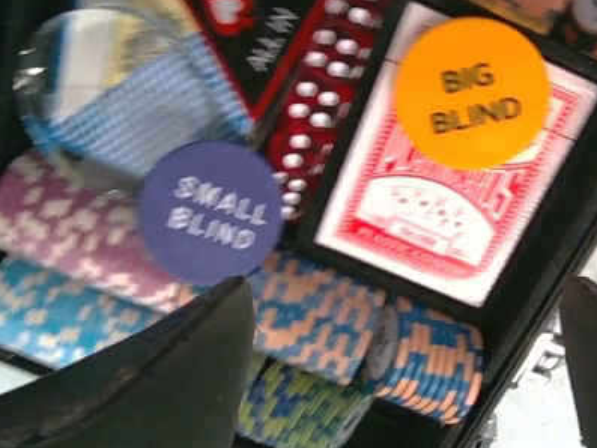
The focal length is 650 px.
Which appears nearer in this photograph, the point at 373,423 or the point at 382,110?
the point at 382,110

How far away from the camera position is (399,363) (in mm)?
226

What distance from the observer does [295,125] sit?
8.57 inches

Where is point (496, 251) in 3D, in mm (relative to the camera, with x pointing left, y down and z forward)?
(-70, 10, 219)

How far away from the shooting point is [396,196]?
22.0 centimetres

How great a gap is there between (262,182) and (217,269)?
32 millimetres

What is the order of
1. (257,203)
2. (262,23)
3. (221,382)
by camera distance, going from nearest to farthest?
1. (221,382)
2. (262,23)
3. (257,203)

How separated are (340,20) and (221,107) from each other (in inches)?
1.89

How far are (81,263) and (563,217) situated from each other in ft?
0.53

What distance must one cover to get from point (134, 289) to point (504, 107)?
0.14m

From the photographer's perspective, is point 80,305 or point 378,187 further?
point 80,305

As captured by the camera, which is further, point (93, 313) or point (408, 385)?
point (93, 313)

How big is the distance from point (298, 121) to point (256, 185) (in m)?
0.03

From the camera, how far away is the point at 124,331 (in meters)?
0.25

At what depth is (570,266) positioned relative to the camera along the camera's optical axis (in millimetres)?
200

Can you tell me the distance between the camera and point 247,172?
0.714 ft

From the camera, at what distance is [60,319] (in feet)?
0.83

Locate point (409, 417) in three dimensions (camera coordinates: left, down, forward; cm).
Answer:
(-4.6, 7.9, 26.0)

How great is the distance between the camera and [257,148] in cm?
22.0

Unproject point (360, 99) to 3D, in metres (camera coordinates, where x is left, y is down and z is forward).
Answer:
(-0.021, -0.041, 0.210)

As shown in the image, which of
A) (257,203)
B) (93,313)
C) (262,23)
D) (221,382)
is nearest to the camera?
(221,382)

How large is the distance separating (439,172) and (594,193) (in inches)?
2.02

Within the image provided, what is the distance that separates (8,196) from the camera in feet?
0.77
